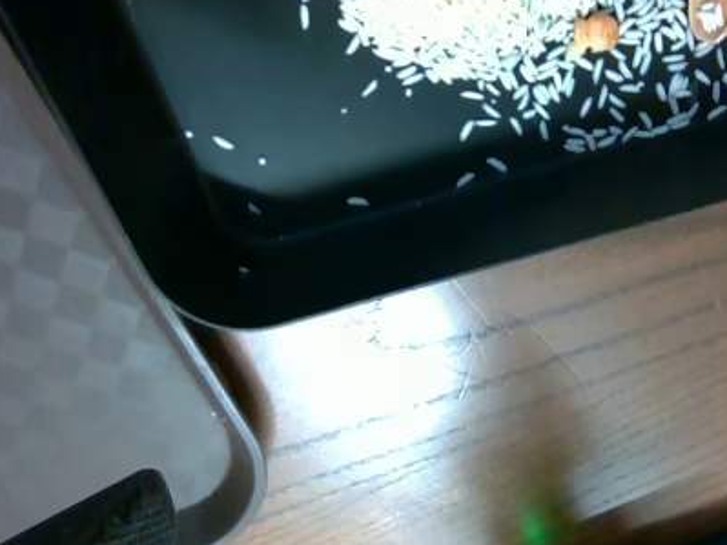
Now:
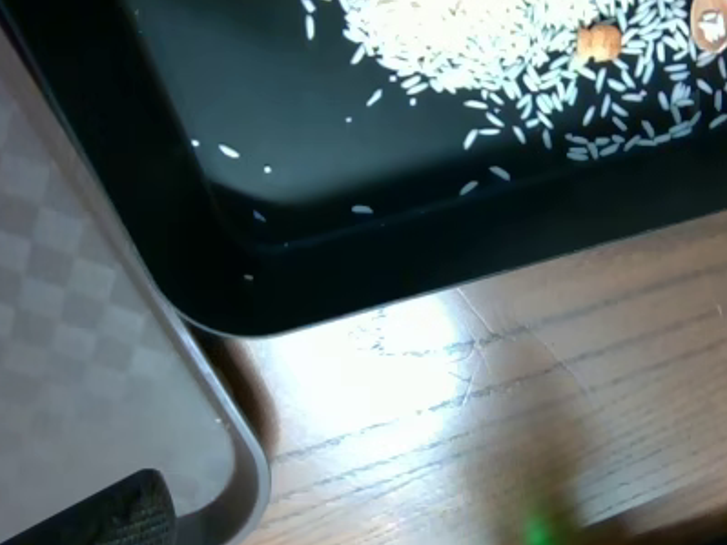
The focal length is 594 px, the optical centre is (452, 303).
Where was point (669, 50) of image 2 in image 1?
[667, 40]
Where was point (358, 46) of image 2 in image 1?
[353, 36]
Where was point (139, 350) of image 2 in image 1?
[133, 344]
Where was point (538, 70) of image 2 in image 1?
[535, 60]
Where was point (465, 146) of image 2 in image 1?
[461, 138]
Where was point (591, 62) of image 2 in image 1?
[588, 53]
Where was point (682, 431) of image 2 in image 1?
[679, 424]
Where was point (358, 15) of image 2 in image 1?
[352, 4]
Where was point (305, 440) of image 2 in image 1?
[301, 433]
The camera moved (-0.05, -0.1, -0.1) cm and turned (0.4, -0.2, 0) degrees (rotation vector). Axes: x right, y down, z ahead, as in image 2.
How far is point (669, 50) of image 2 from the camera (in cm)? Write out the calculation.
Same point in image 1: (667, 40)
Lens distortion: small
With the camera's turn undone = (667, 40) rotated by (-0.4, 0.2, 0) degrees = (669, 45)
Parallax in y = 45 - 50 = -5 px, too small to triangulate
Depth ≈ 18.0 cm
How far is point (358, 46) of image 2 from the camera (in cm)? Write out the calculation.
Same point in image 1: (353, 36)
Lens distortion: small
With the camera's turn undone = (353, 36) rotated by (-0.4, 0.2, 0) degrees = (355, 41)
Parallax in y = 41 - 46 = -5 px, too small to triangulate
Depth ≈ 16.9 cm
